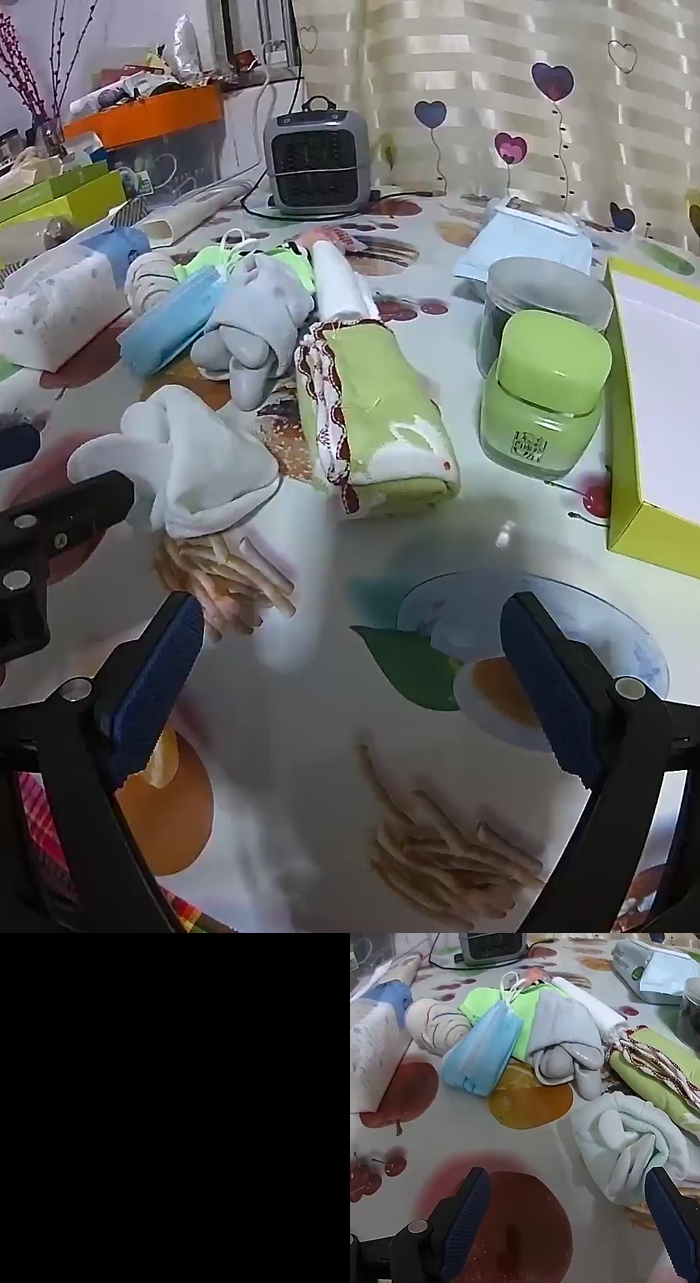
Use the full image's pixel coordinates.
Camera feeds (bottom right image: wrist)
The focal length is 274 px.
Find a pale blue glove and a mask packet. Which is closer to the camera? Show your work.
Pale blue glove: at (624, 1140), depth ≈ 12.8 cm
Mask packet: at (655, 970), depth ≈ 28.9 cm
Compare the depths: 12.8 < 28.9
Closer: pale blue glove
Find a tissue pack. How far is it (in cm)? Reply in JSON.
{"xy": [354, 1056], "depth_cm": 16.3}
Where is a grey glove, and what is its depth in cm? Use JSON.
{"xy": [566, 1047], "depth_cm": 19.3}
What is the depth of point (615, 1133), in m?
0.13
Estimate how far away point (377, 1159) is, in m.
0.17
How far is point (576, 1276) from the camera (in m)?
0.12
